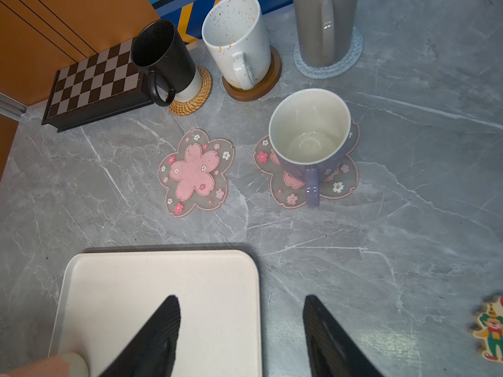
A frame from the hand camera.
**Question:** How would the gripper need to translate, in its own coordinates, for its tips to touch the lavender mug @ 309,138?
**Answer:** About 10.4 centimetres to the right, 0.3 centimetres up and 24.4 centimetres forward.

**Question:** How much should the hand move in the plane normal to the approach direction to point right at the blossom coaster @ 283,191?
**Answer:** The sideways and vertical offset from the gripper's axis to the blossom coaster @ 283,191 is 6.6 centimetres to the right and 6.3 centimetres down.

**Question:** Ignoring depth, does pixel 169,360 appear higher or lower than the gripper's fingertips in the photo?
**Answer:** Pixel 169,360 is lower in the photo.

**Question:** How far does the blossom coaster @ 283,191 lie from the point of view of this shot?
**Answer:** Close to 31.6 centimetres.

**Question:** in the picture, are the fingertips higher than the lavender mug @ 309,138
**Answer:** No.

